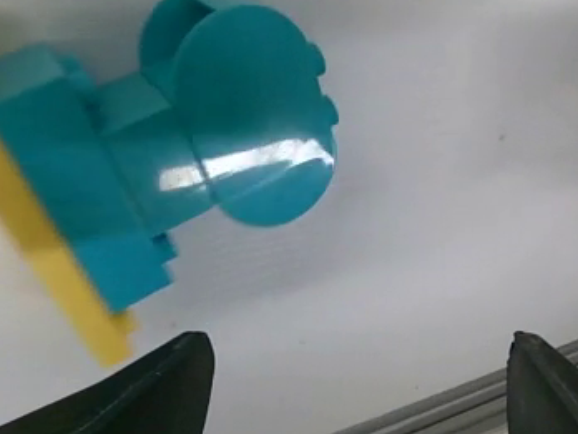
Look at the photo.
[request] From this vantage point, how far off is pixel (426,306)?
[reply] approximately 28.6 centimeters
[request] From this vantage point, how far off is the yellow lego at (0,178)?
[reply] approximately 15.6 centimeters
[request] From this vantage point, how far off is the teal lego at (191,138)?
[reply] approximately 17.1 centimeters
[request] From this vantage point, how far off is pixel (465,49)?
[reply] approximately 23.4 centimeters
